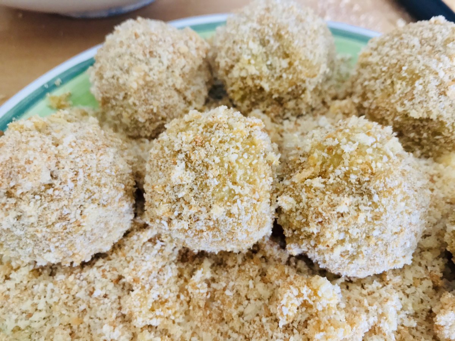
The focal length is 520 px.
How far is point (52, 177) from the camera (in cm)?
15.4
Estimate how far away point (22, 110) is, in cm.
18.9
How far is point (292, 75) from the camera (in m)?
0.179
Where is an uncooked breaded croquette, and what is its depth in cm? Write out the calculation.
Position in the image: (352, 198)
Opposite edges: (329, 127), (377, 272)
Size in the image = √((377 − 329)² + (272 − 127)²) = 153 px
Physical size ≈ 4.5 cm
Distance = focal length × physical size ÷ size in the image = 520 × 4.5 ÷ 153 = 15.3 cm
